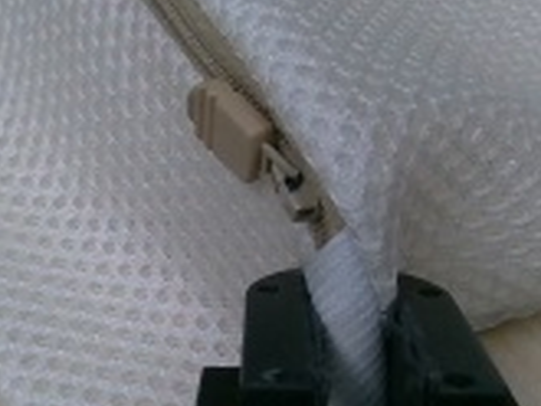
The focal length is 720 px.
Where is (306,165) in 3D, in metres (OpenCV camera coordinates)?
(0.005, -0.005, 0.097)

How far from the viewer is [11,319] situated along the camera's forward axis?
97mm

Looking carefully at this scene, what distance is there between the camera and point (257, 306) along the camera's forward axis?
85 mm

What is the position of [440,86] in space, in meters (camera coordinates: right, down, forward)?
(0.023, -0.016, 0.100)

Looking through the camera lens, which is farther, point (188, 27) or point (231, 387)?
point (188, 27)

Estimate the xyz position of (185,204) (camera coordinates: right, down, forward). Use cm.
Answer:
(-1.2, 0.0, 10.4)

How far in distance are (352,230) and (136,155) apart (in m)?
0.037

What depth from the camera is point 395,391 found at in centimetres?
8.1

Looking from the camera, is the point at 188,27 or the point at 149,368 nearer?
the point at 149,368

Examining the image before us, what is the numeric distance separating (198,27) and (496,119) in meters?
0.047

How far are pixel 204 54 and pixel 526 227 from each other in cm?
5.4

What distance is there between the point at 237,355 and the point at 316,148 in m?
0.029

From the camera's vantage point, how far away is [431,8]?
0.413ft

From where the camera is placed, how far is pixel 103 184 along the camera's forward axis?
0.107 m

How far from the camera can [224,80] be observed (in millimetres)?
108

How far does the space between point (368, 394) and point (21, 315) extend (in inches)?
1.91

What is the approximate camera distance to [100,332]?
0.312 feet

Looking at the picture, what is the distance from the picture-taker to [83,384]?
9.2 cm

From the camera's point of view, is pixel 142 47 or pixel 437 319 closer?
pixel 437 319

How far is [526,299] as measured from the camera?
9.8cm
